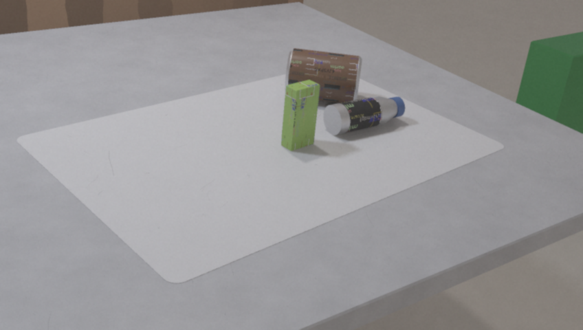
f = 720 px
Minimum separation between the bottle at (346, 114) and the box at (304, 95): 0.041 m
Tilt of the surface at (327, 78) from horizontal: 74 deg
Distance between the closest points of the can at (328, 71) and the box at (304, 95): 0.111 m
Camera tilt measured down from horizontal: 28 deg
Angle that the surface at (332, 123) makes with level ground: 90 deg
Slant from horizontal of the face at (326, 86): 86 deg
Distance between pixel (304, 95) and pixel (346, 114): 0.088 m
